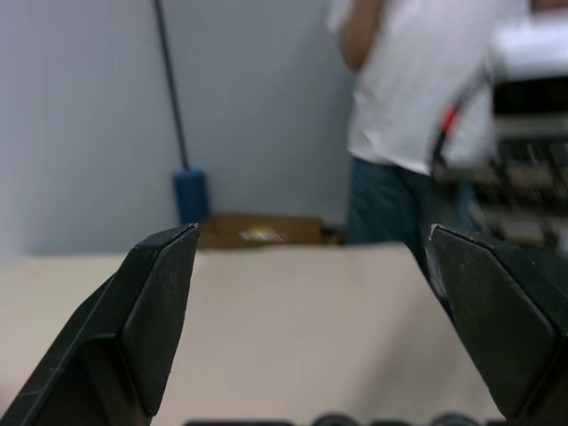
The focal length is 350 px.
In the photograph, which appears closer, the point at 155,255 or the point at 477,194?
the point at 155,255

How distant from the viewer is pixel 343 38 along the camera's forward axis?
81.9 centimetres

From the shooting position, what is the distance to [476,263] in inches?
3.18

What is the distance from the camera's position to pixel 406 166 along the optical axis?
0.822 metres

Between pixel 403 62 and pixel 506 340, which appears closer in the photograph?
pixel 506 340

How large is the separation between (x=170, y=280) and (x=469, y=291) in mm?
71

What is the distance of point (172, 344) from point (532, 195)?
0.173m

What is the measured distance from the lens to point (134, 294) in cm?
6.5

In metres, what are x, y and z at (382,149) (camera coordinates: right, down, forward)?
(0.237, -0.161, 0.837)

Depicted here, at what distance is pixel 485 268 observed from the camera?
3.03 inches

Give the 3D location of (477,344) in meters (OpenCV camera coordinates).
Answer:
(0.045, 0.030, 0.080)

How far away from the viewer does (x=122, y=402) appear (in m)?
0.064

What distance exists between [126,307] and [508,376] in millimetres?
76

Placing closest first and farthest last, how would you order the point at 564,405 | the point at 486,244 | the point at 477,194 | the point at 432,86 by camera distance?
1. the point at 564,405
2. the point at 486,244
3. the point at 477,194
4. the point at 432,86

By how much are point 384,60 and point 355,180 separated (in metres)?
0.291

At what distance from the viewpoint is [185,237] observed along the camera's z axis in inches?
3.55

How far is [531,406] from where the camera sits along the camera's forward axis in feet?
0.208
